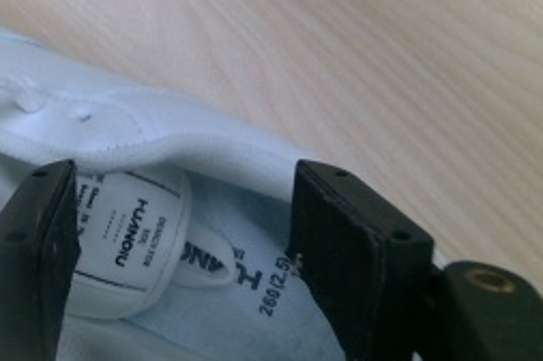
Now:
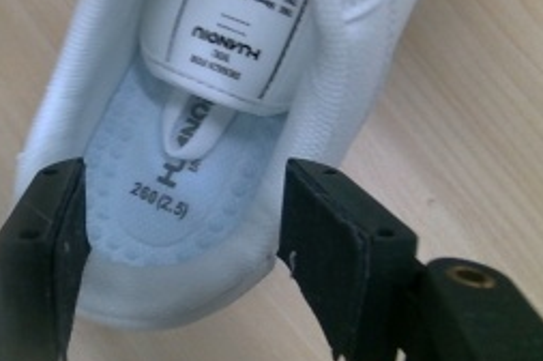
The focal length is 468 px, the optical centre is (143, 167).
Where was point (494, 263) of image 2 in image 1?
out of view
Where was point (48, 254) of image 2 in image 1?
on the gripper
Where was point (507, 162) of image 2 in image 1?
out of view
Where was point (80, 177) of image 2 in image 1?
on the gripper
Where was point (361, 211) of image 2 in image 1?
on the gripper
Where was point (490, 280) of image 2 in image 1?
on the gripper
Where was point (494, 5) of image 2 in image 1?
out of view
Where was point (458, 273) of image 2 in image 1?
on the gripper
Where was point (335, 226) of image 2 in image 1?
on the gripper
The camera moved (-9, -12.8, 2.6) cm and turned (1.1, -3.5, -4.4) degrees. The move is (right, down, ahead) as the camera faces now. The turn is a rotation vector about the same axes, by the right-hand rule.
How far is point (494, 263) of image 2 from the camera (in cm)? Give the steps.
In image 1: out of view, so can't triangulate
Depth by eye ≈ 19.3 cm
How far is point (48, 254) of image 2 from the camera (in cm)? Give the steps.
In image 1: it moves with the camera, so can't triangulate
Depth by eye ≈ 7.2 cm
